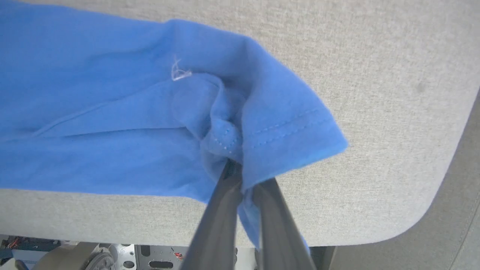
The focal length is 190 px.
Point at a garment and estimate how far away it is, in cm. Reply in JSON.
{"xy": [112, 112], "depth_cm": 13.0}
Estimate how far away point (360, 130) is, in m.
0.163
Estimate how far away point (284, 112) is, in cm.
8.6
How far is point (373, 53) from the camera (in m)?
0.145
